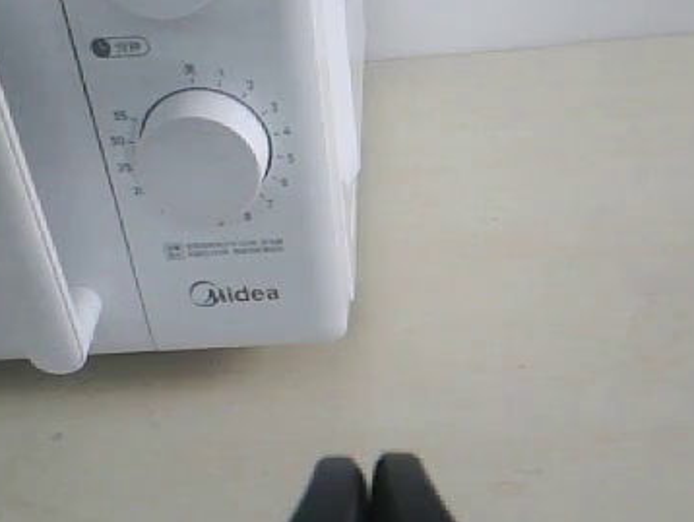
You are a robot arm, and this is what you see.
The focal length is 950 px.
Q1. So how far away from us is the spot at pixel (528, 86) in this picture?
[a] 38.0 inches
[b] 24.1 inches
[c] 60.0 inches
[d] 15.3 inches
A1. b

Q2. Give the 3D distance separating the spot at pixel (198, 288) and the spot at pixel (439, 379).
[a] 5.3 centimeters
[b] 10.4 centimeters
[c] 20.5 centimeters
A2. b

